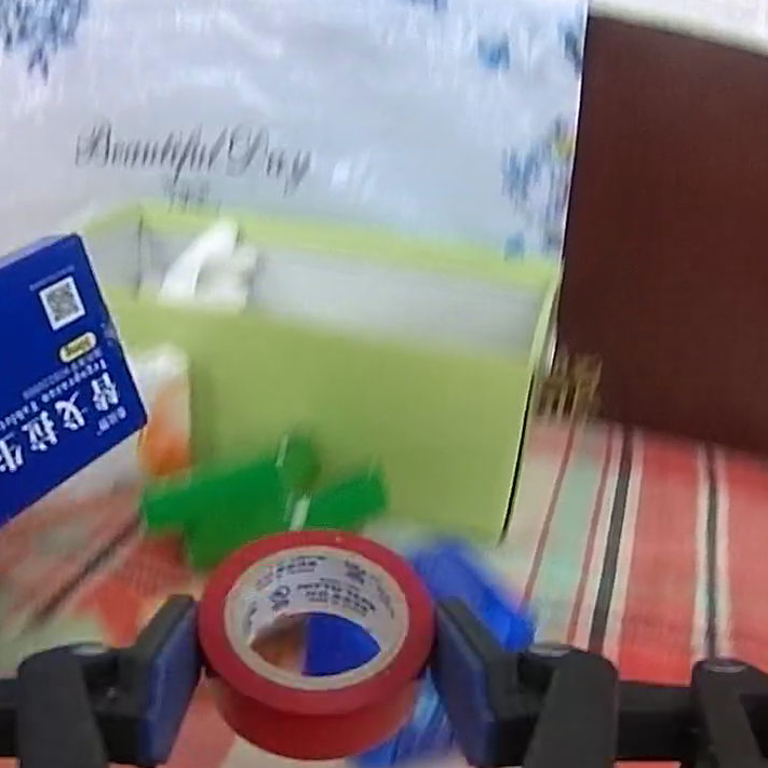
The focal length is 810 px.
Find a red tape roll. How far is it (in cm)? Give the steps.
Pixel: (288, 575)
Edge pixels: (201, 645), (431, 645)
Apparent size = 431 - 201 = 230 px
Real size ~ 3.6 cm
Distance from the camera = focal length * real size / apparent size = 810 * 3.6 / 230 = 12.7 cm
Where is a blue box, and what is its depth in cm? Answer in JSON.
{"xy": [13, 350], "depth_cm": 18.0}
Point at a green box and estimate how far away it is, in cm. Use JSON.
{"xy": [403, 350], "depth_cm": 32.3}
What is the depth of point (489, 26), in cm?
40.5
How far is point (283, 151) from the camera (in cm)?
47.3
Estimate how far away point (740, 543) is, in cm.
35.3
